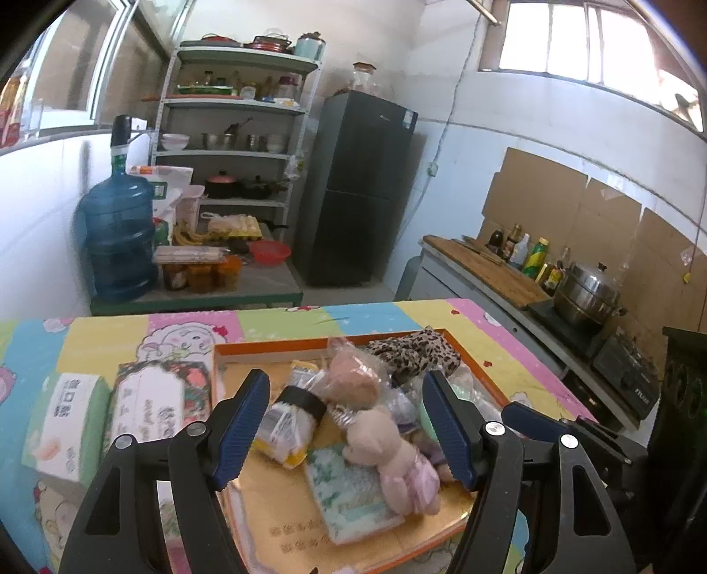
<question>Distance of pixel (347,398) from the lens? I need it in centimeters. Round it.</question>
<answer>20 centimeters</answer>
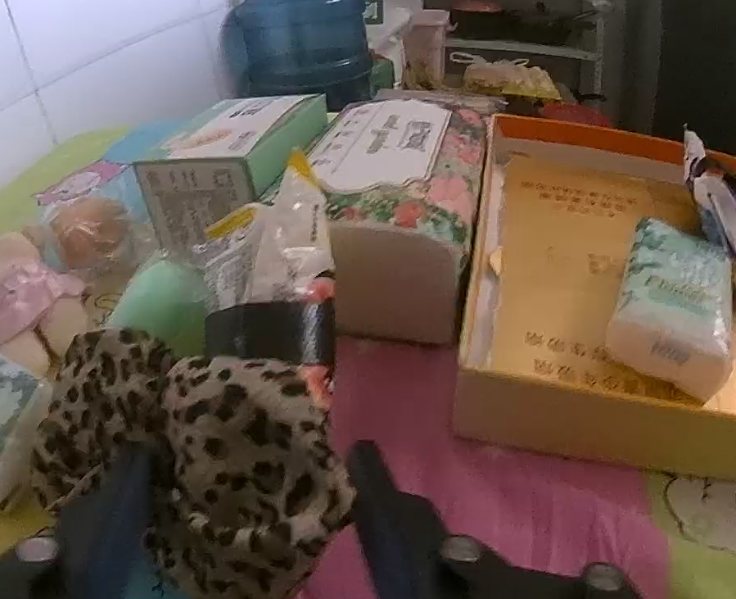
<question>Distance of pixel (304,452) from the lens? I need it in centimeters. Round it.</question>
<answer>9 centimeters</answer>
